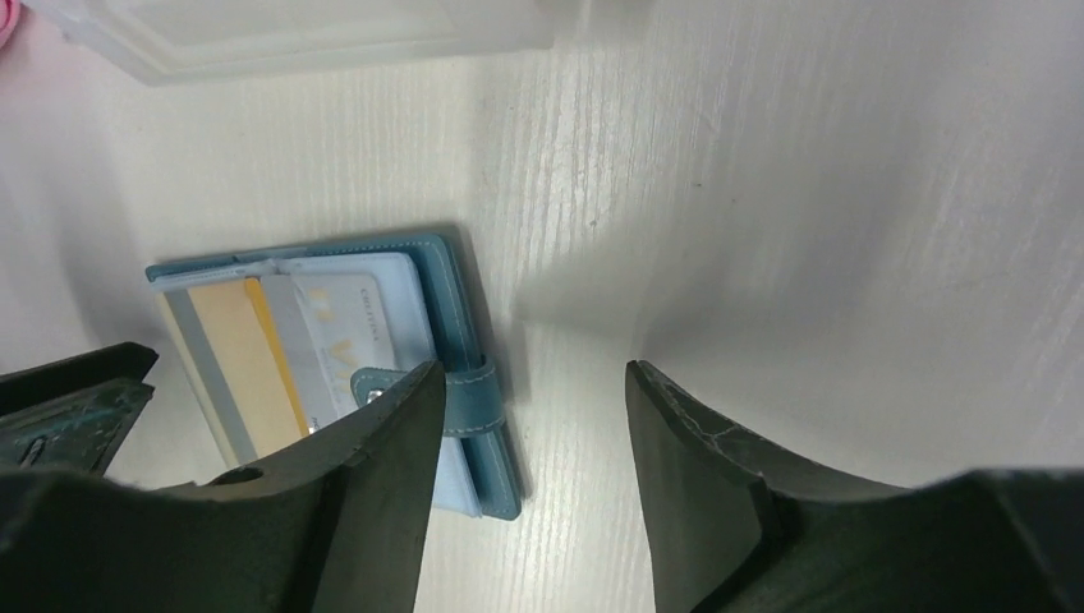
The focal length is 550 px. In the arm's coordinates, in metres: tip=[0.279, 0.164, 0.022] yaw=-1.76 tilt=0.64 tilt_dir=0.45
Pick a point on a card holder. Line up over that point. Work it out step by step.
Card holder: at (476, 424)
Going straight down, the gripper lands at: (558, 344)
Offset right in the image ≈ -0.021 m
Offset up in the image ≈ -0.024 m
Image right, in the arm's axes = (cos(yaw), sin(yaw)) = (cos(-1.76), sin(-1.76)) = (-0.188, -0.982)
Image up, in the arm's axes = (-sin(yaw), cos(yaw)) = (0.982, -0.188)
Move = offset right × image right + offset up × image up = -0.021 × (-0.188, -0.982) + (-0.024) × (0.982, -0.188) = (-0.020, 0.025) m
Target = tip + move = (0.279, 0.164) + (-0.020, 0.025) = (0.259, 0.189) m
Length of the move = √((-0.020)² + 0.025²) = 0.032 m
Lined up before the move (within 0.02 m)? 0.032 ≥ 0.02, so no
